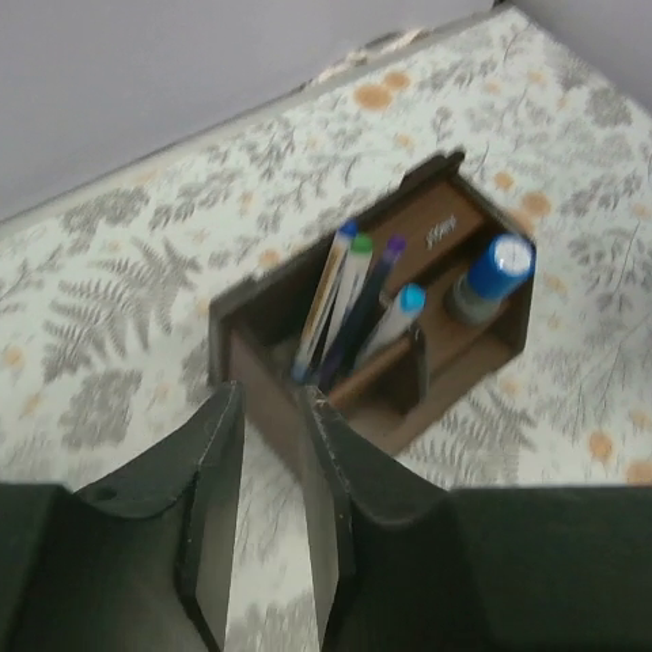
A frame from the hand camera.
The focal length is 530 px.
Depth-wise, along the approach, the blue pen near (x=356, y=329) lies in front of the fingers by 4.6 inches.
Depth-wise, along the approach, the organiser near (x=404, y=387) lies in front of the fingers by 4.2 inches.
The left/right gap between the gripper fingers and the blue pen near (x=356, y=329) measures 1.9 inches to the right.
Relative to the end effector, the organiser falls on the right.
